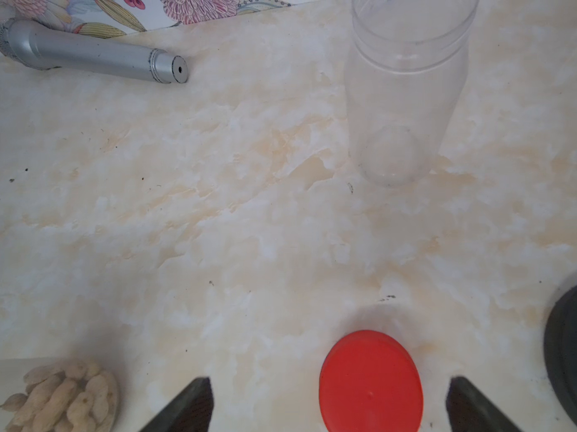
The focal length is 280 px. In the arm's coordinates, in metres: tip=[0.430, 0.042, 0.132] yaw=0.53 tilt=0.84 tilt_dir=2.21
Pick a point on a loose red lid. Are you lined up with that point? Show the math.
Loose red lid: at (370, 396)
Spot straight below the gripper: (347, 378)
Offset right in the image ~ 0.014 m
Offset up in the image ~ -0.009 m
Image right, in the arm's axes = (cos(yaw), sin(yaw)) = (cos(0.53), sin(0.53)) = (0.863, 0.506)
Image up, in the arm's axes = (-sin(yaw), cos(yaw)) = (-0.506, 0.863)
Move = offset right * image right + offset up * image up = 0.014 * (0.863, 0.506) + (-0.009) * (-0.506, 0.863) = (0.017, -0.001) m
Target = tip + move = (0.430, 0.042) + (0.017, -0.001) = (0.447, 0.041) m
Length of the move = sqrt(0.017**2 + (-0.001)**2) = 0.017 m
Lined up (within 0.02 m)? 0.017 < 0.02, so yes
